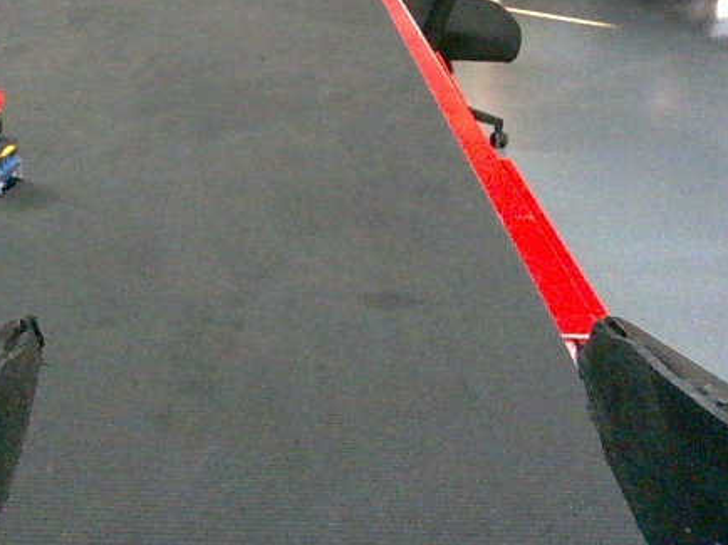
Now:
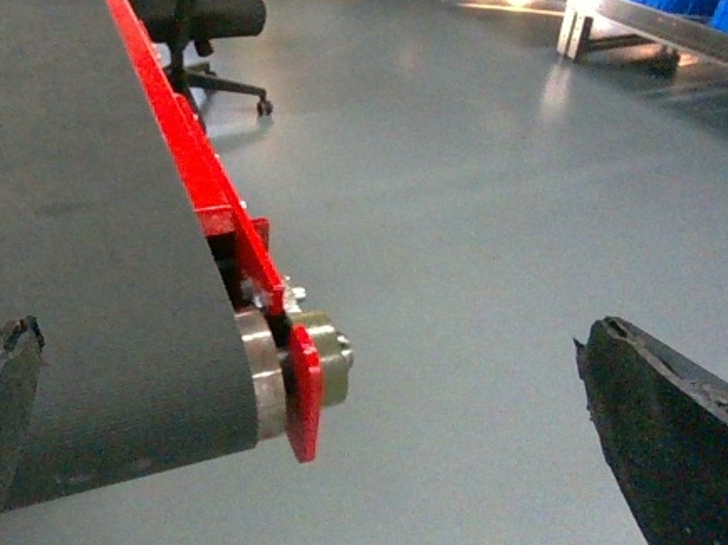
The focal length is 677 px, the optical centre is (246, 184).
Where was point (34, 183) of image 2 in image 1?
[349, 255]
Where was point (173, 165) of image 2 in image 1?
[518, 260]
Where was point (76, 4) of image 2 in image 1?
[361, 24]
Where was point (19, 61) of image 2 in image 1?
[309, 87]
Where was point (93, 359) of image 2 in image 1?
out of view
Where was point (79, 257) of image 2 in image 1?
[421, 379]
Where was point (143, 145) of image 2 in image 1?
[472, 222]
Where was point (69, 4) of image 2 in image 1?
[354, 23]
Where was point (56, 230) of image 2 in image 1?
[386, 331]
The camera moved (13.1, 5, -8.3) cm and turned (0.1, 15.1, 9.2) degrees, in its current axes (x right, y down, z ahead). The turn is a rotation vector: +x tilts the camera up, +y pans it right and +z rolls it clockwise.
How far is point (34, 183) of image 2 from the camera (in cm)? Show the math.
Match in image 1: (349, 255)
Lens distortion: small
Without the rotation = (349, 255) rotated by (-0.1, -15.1, -9.2) degrees = (180, 253)
Shift in x = 180 - 34 = 146 px
Pixels from centre = 180 - 246 = -66 px
Depth = (focal length · move right - pixels from centre · move ahead) / shift = (677 · 13.1 - (-66) · (-8.3)) / 146 = (8868.7 - 547.8) / 146 = 8320.9 / 146 = 57.0 cm
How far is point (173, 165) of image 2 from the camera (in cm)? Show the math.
Match in image 1: (518, 260)
Lens distortion: small
Without the rotation = (518, 260) rotated by (-0.1, -15.1, -9.2) degrees = (335, 228)
Shift in x = 335 - 173 = 162 px
Pixels from centre = 335 - 246 = 89 px
Depth = (focal length · move right - pixels from centre · move ahead) / shift = (677 · 13.1 - 89 · (-8.3)) / 162 = (8868.7 - (-738.7)) / 162 = 9607.4 / 162 = 59.3 cm
